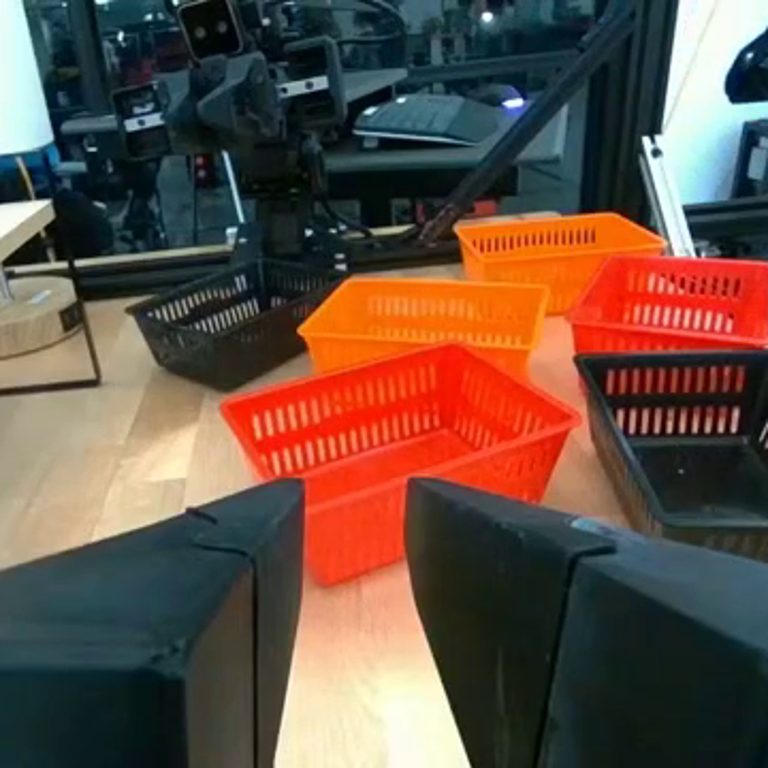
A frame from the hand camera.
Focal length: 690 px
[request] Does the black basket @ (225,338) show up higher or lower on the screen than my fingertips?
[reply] higher
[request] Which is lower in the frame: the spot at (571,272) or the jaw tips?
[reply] the jaw tips
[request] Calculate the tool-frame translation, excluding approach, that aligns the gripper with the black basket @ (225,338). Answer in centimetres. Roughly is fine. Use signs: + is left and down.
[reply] [6, 8]
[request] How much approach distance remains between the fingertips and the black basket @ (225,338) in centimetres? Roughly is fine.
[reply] 40
